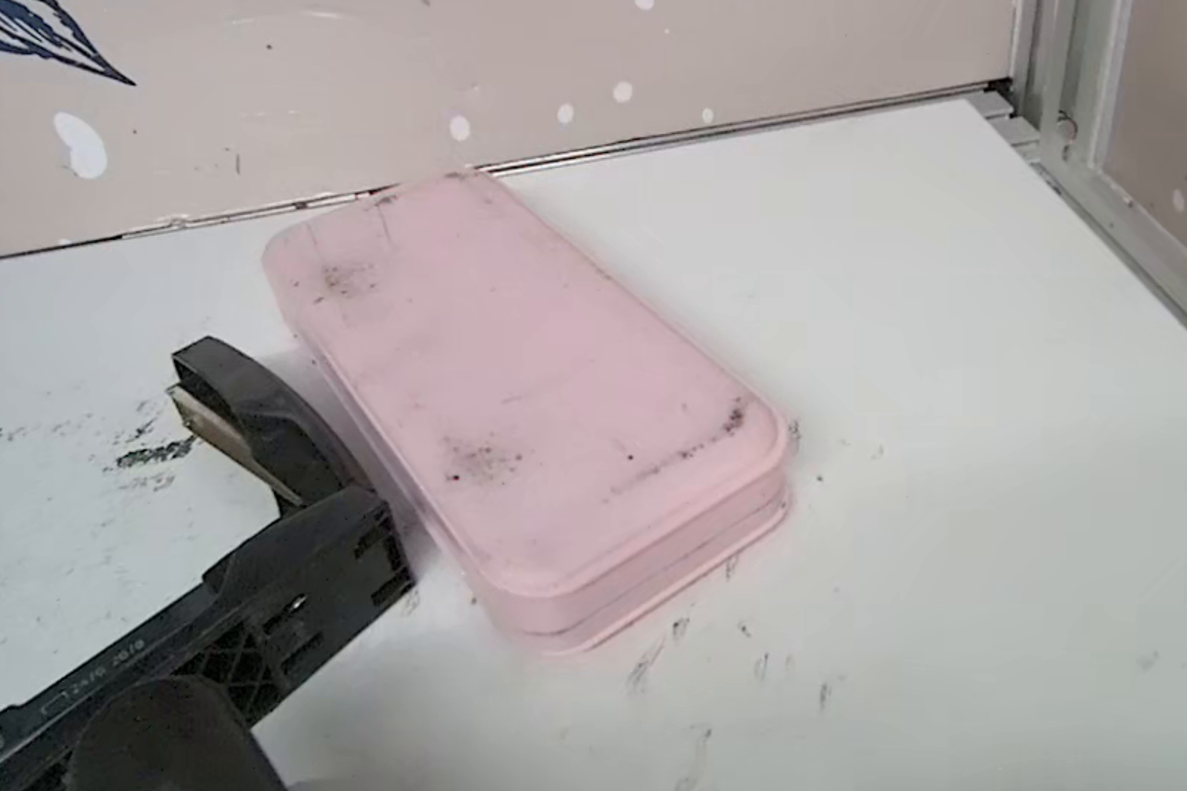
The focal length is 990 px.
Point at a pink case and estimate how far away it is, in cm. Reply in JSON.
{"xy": [589, 461], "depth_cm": 25.2}
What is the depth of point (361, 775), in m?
0.226
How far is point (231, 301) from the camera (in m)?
0.376
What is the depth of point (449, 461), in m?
0.256
